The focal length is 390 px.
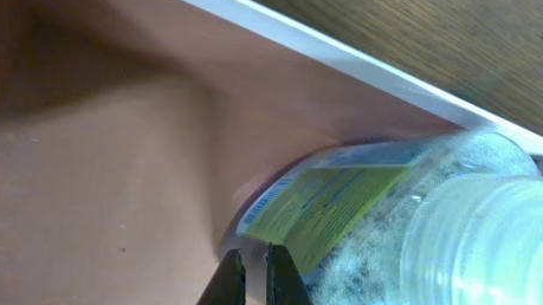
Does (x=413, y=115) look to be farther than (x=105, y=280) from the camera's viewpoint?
No

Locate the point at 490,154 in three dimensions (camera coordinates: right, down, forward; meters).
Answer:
(0.061, 0.000, 0.111)

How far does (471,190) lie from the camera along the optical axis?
0.312 ft

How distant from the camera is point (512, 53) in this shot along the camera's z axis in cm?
24.8

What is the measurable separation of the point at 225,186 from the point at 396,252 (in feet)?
0.344

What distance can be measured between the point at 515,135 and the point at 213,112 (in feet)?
0.393

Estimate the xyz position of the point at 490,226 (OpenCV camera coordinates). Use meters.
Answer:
(0.048, 0.016, 0.089)

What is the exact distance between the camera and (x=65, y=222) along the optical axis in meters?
0.160

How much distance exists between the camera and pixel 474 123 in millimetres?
125

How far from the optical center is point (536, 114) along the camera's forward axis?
0.250 m

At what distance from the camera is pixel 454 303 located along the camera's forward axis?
87mm

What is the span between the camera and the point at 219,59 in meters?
0.141

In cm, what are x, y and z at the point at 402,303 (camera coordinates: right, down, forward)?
(2.9, 3.3, 8.9)

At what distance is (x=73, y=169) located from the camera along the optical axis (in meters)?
0.162

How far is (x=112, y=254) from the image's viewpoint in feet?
0.544

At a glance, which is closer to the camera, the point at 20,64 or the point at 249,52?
the point at 249,52

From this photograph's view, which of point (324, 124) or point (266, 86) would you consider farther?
point (324, 124)

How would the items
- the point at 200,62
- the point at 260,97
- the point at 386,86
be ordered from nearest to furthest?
the point at 386,86 < the point at 200,62 < the point at 260,97

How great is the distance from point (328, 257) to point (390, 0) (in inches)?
7.06

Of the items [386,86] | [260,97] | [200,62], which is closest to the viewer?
[386,86]

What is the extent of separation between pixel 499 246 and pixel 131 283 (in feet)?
0.465

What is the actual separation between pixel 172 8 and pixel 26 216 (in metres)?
0.111

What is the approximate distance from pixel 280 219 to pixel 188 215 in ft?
0.207
